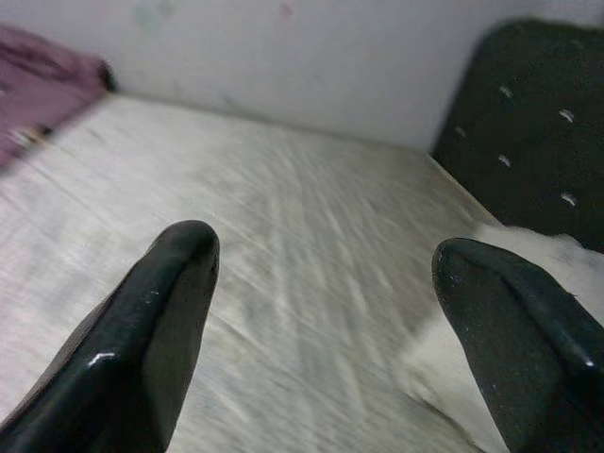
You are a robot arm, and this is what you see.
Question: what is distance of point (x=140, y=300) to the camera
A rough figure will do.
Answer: Around 66 millimeters

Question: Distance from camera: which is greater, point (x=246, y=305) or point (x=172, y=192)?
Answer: Point (x=172, y=192)

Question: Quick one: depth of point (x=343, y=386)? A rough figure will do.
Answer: Around 539 millimeters

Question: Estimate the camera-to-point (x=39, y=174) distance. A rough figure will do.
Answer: Around 810 millimeters

